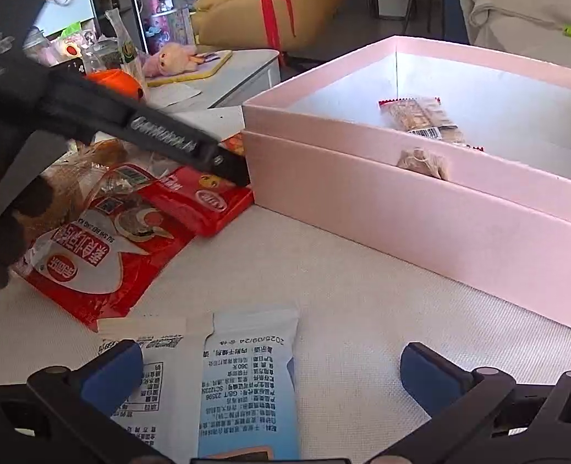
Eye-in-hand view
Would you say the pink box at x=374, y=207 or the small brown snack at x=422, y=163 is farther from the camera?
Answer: the pink box
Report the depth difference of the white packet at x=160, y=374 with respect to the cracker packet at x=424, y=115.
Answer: -0.115 m
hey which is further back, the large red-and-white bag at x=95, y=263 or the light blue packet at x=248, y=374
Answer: the large red-and-white bag
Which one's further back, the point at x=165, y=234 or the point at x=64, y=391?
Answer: the point at x=165, y=234
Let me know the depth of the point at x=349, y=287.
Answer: 0.189 m
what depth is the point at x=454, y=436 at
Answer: 0.062 m
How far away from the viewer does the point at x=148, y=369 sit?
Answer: 0.162 m
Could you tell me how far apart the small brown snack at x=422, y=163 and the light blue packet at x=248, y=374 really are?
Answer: 0.102 m
